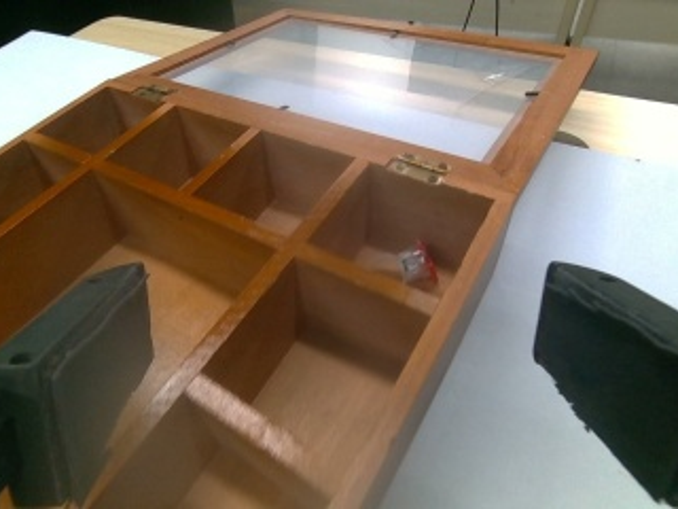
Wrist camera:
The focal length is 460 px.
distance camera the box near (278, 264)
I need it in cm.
17.3 cm

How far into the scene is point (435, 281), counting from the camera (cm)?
22.2 cm

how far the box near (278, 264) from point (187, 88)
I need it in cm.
16.6 cm

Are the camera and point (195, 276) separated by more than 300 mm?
no

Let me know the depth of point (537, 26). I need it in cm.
128.3 cm

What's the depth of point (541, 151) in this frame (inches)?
8.7 in

